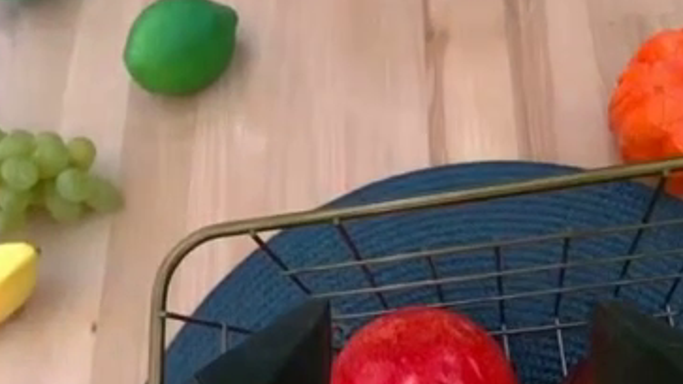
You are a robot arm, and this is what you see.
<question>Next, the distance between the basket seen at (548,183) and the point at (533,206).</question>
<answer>13.3 centimeters</answer>
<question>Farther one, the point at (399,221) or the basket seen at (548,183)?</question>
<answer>The point at (399,221)</answer>
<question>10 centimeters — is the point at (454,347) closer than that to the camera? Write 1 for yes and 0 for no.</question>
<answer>0</answer>
